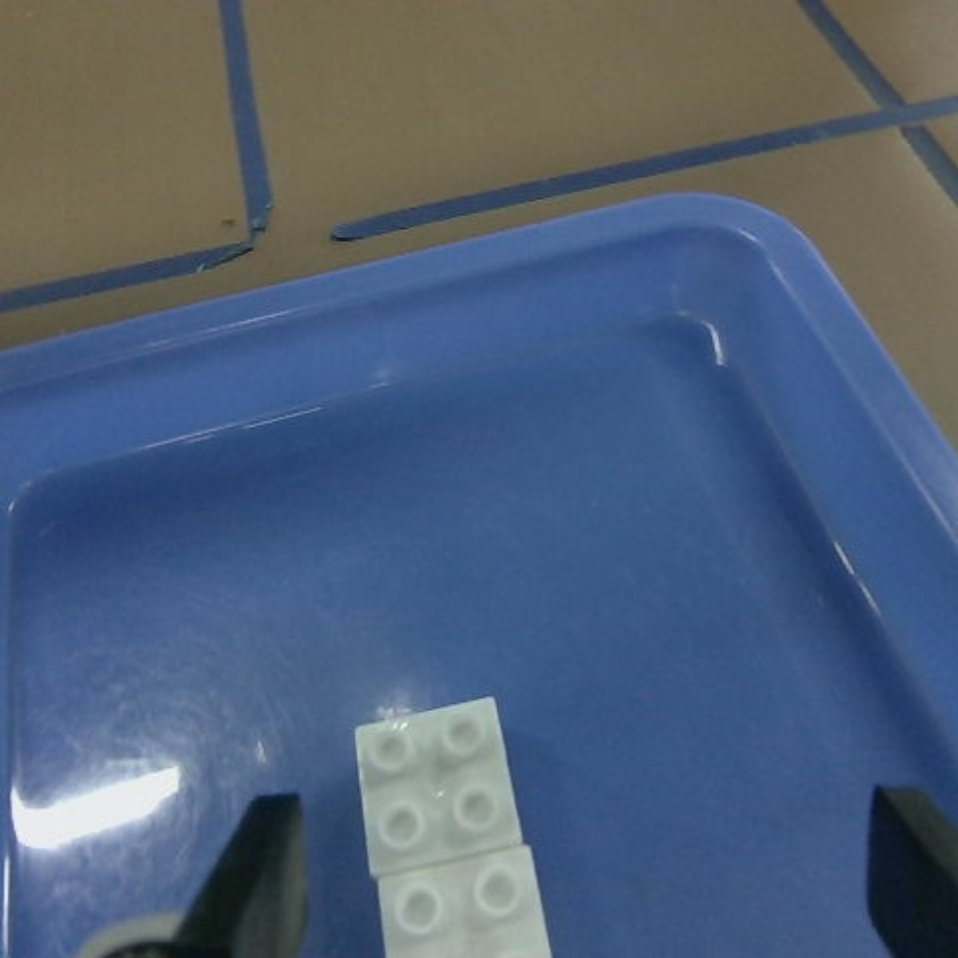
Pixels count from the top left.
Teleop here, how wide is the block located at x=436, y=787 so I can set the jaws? 32 mm or so.
